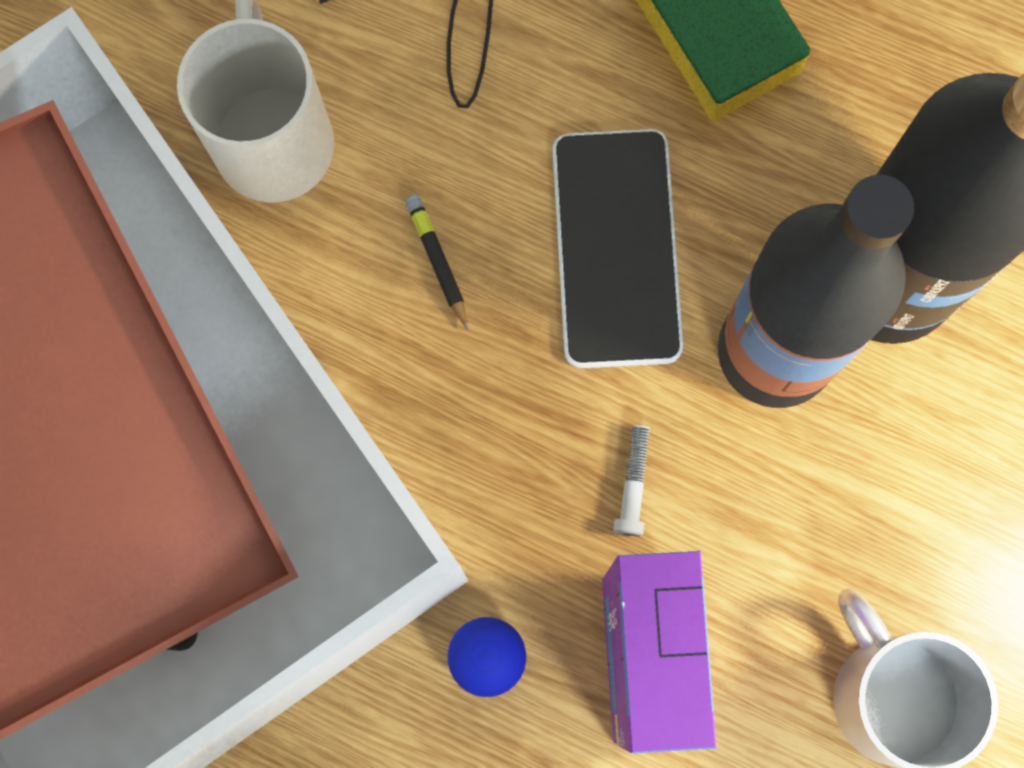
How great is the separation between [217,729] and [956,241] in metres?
0.462

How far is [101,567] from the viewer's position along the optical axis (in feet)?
2.929

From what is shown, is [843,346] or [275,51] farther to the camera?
[275,51]

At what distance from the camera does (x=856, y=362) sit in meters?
0.998

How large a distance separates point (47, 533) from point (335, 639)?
178mm

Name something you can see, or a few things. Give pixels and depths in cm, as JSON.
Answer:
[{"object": "mug", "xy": [911, 694], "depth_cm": 95.4}]

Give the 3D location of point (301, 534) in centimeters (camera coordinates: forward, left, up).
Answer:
(97.8, 13.1, -9.4)

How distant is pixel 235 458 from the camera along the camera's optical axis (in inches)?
35.44

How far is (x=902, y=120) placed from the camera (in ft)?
3.376

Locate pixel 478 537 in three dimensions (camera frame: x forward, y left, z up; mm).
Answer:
(980, 21, -96)

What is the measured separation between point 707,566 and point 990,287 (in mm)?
257

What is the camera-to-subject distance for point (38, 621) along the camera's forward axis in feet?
2.894

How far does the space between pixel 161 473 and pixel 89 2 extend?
13.78 inches

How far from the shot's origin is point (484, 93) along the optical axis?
1.036m

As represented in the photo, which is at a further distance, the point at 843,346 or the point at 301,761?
the point at 301,761

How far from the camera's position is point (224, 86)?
39.37 inches

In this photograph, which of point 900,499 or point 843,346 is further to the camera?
point 900,499

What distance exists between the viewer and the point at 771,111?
1.031 m
